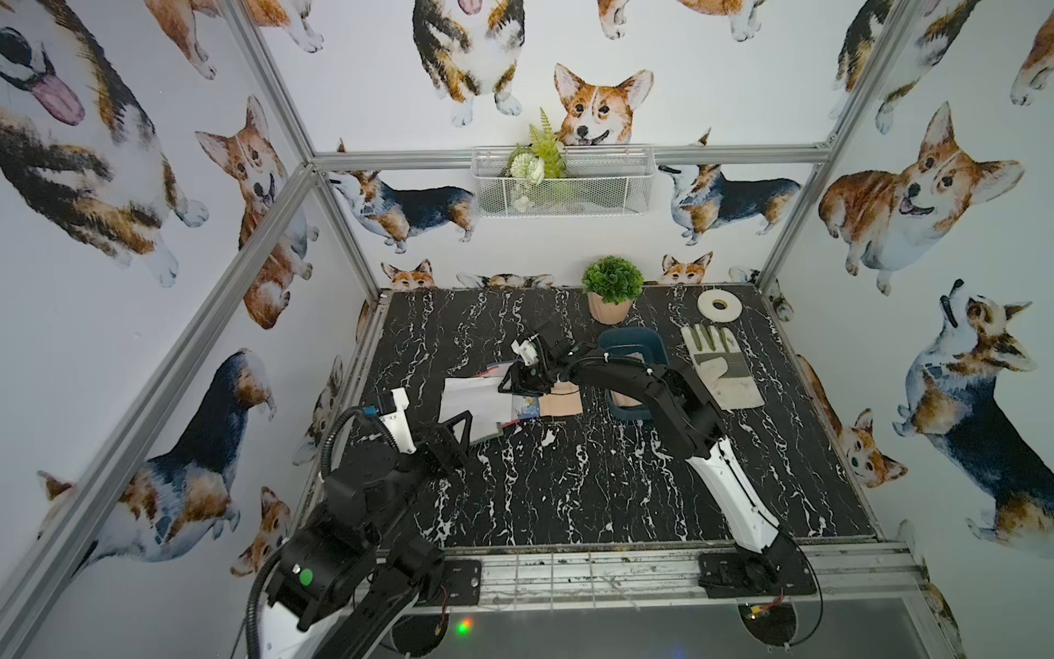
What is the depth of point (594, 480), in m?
0.875
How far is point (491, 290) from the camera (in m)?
1.261
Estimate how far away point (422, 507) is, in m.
0.847
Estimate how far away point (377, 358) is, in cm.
108.8
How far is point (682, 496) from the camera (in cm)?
85.4
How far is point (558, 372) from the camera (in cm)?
78.8
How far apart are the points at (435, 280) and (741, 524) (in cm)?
100.1
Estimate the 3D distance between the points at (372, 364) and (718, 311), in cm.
96.6
